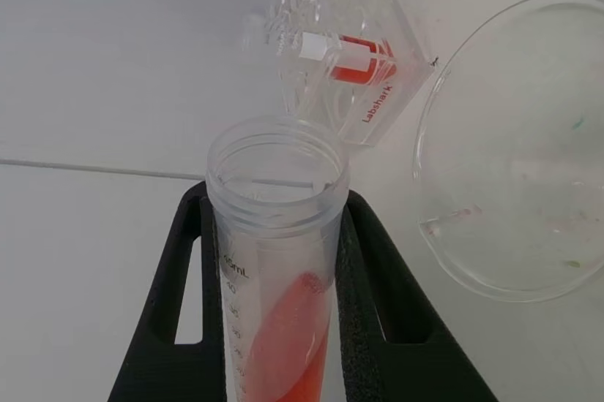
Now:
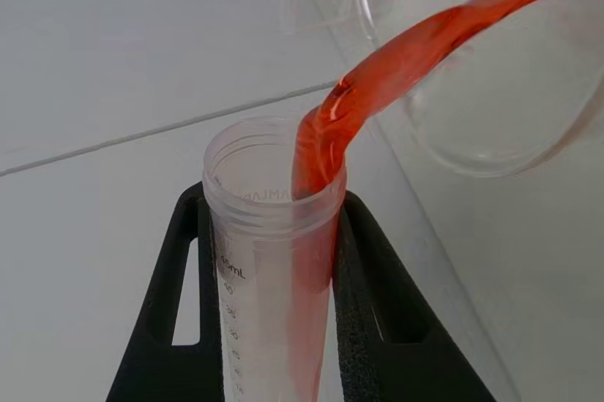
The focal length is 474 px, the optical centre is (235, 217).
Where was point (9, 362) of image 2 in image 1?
out of view
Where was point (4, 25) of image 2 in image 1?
[18, 25]
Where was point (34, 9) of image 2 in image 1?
[53, 23]
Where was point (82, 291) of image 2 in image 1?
[20, 300]
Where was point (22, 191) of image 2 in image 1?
out of view
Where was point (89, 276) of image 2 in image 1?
[32, 288]
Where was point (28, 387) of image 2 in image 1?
out of view
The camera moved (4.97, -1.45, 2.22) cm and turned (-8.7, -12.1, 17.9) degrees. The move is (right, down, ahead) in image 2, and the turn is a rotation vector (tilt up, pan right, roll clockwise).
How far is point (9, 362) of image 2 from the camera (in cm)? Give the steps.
Same point in image 1: out of view, so can't triangulate
Depth by eye ≈ 33.2 cm
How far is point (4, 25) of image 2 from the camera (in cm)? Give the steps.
Same point in image 1: (18, 25)
Lens distortion: small
With the camera's turn undone = (18, 25) rotated by (8.7, 12.1, -17.9) degrees = (62, 18)
Parallax in x = 62 - 4 = 58 px
Pixels from centre = 62 - 235 = -173 px
Depth = (focal length · move right - pixels from centre · move ahead) / parallax = (474 · 4.97 - (-173) · 2.22) / 58 = (2355.78 - (-384.06)) / 58 = 2739.84 / 58 = 47.2 cm
